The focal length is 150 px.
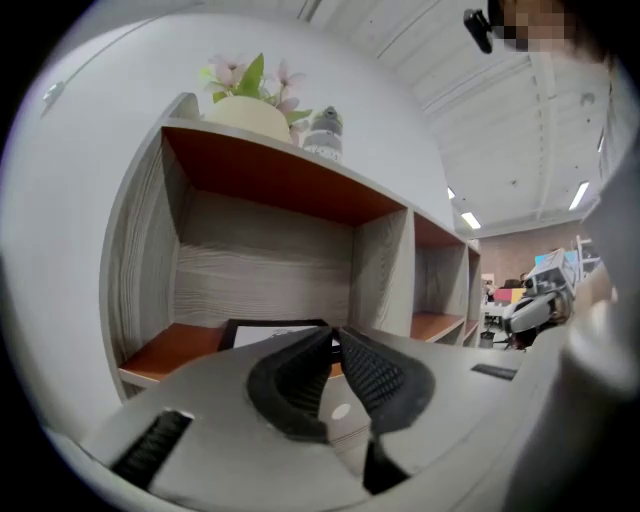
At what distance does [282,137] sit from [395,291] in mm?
251

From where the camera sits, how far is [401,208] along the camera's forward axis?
20.3 cm

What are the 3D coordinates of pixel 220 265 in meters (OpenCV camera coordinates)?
(-0.148, 0.016, 0.187)

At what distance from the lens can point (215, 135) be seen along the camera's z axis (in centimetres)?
9.1

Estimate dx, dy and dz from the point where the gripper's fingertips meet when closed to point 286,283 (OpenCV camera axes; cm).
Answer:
(-7.0, -0.6, 12.2)

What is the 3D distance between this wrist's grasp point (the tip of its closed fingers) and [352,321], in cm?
18.3

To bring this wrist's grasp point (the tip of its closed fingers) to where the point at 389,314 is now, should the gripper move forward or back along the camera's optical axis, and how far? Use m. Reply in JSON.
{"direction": "forward", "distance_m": 0.094}

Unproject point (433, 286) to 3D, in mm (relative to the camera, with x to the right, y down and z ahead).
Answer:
(333, 101, 405)

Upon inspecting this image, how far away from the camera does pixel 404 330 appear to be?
0.18 metres

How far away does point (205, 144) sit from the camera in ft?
0.32

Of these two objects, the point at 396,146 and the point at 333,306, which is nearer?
the point at 333,306

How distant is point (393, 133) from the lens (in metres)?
0.45

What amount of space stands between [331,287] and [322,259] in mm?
54

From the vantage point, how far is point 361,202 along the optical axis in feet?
0.66

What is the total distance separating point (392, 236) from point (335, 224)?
111 millimetres

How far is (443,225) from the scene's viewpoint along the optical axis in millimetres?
254

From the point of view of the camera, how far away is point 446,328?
247 mm

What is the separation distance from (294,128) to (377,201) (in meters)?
0.17

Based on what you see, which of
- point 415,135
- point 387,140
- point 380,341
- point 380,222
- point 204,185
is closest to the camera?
point 380,341

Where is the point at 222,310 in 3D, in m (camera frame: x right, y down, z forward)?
(-0.146, 0.080, 0.181)

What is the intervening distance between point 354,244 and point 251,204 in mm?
203

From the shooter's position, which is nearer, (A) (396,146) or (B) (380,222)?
(B) (380,222)

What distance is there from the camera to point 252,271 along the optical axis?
0.683ft

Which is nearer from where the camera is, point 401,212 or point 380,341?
point 380,341

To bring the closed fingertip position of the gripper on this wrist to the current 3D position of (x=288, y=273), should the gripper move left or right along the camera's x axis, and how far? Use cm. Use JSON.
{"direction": "left", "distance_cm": 6.8}

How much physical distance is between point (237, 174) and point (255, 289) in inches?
6.19

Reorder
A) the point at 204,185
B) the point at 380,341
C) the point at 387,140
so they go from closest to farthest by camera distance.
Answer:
the point at 380,341, the point at 204,185, the point at 387,140
